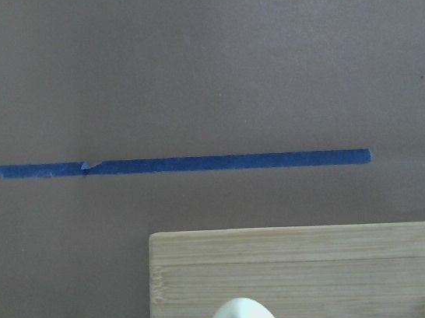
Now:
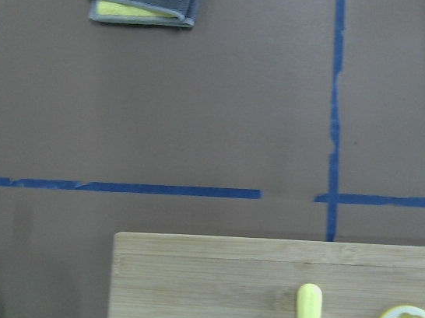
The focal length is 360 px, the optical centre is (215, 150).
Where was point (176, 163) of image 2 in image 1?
[233, 121]
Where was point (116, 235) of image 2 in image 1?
[151, 237]
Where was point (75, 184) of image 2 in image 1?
[81, 167]
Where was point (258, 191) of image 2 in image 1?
[366, 151]
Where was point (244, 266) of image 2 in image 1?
[367, 269]
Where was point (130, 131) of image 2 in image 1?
[159, 80]
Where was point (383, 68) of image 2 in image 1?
out of view
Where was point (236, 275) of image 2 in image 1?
[356, 286]
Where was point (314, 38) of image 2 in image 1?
out of view
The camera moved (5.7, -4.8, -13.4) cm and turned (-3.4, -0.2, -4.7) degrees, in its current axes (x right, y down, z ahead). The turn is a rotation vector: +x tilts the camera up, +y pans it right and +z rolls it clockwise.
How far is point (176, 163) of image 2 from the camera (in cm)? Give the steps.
Match in image 1: (233, 121)
Lens distortion: small
Without the rotation = (233, 121) rotated by (3.4, 0.2, 4.7) degrees = (238, 101)
Parallax in x = 238 − 176 = 62 px
Pixels from centre = 238 − 215 = 23 px
Depth = (focal length × move right − pixels from centre × move ahead) ÷ parallax = (360 × 5.7 − 23 × (-13.4)) ÷ 62 = (2052 − (-308.2)) ÷ 62 = 2360.2 ÷ 62 = 38.1 cm
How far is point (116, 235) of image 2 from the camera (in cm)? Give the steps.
Match in image 1: (151, 237)
Lens distortion: small
Without the rotation = (151, 237) rotated by (3.4, 0.2, 4.7) degrees = (147, 209)
Parallax in x = 147 − 116 = 31 px
Pixels from centre = 147 − 215 = -68 px
Depth = (focal length × move right − pixels from centre × move ahead) ÷ parallax = (360 × 5.7 − (-68) × (-13.4)) ÷ 31 = (2052 − 911.2) ÷ 31 = 1140.8 ÷ 31 = 36.8 cm
